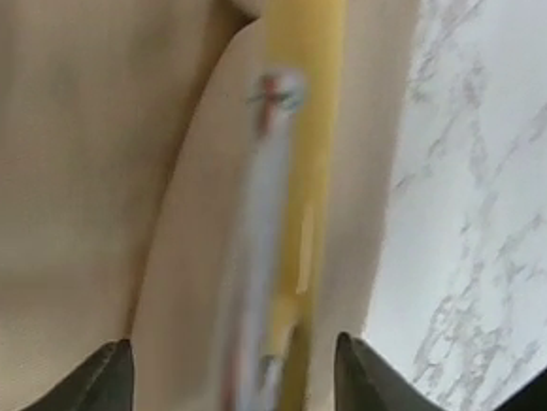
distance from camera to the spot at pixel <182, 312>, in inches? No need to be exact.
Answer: 8 in
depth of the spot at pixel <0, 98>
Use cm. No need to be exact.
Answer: 17 cm
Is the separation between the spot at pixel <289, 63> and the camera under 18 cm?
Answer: yes
